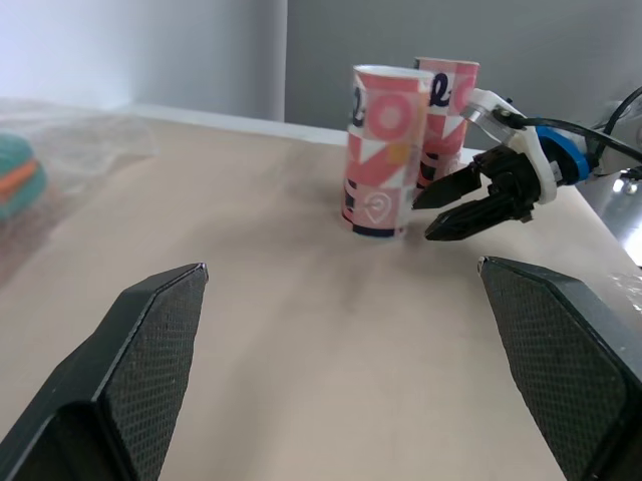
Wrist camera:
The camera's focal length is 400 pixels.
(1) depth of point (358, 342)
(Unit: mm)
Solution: Point (358, 342) appears at a camera distance of 254 mm.
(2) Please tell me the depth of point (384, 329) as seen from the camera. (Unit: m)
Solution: In this image, the depth of point (384, 329) is roughly 0.266 m.
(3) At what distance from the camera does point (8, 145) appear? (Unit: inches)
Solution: From the lens, point (8, 145) is about 13.1 in away.
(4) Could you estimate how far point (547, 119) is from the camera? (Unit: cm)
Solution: Measured from the camera, point (547, 119) is 31.4 cm away.
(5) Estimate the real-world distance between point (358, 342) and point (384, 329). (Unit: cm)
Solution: Straight-line distance, point (358, 342) to point (384, 329): 2.3 cm.
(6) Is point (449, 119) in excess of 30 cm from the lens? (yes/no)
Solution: Yes
